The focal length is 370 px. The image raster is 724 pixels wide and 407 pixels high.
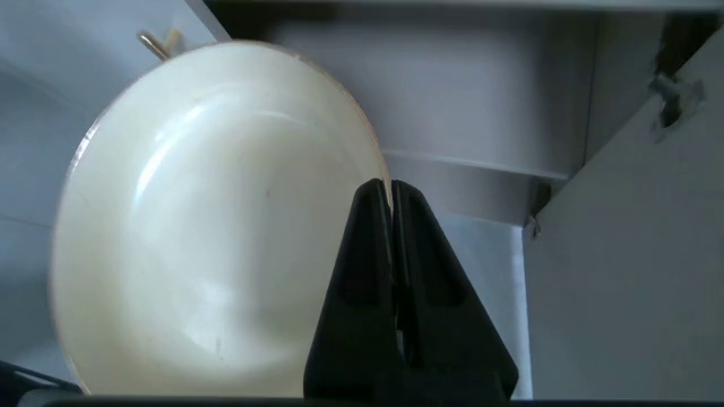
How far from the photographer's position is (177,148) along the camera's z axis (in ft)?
0.546

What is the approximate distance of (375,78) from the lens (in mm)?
532

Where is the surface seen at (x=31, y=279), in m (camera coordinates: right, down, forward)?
(-0.561, 0.133, 0.630)

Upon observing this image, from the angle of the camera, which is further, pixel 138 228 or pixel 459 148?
pixel 459 148

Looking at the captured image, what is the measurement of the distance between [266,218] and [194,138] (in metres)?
0.050

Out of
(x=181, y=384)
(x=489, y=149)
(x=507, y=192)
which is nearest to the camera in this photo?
(x=181, y=384)

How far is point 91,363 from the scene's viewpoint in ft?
0.459

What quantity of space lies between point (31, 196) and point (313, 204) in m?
0.686

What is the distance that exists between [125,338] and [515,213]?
658mm

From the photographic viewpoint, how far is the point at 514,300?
76.4cm

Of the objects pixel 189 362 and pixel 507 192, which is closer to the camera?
pixel 189 362

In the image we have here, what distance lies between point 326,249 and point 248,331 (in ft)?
0.157

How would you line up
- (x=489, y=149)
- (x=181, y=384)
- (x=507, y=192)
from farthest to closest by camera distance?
(x=507, y=192) → (x=489, y=149) → (x=181, y=384)

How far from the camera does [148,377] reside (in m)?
0.145

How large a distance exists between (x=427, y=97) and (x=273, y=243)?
0.405 meters

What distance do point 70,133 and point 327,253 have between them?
684 mm

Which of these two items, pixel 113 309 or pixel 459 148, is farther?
pixel 459 148

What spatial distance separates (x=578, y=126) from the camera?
0.442 meters

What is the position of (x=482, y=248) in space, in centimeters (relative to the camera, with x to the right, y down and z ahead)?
(26.5, 10.0, 80.5)

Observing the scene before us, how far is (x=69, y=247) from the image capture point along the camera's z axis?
0.149 metres

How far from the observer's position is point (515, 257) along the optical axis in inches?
30.73

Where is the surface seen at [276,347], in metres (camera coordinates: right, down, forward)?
(-0.034, 0.059, 0.151)

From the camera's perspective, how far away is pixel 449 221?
0.831 metres
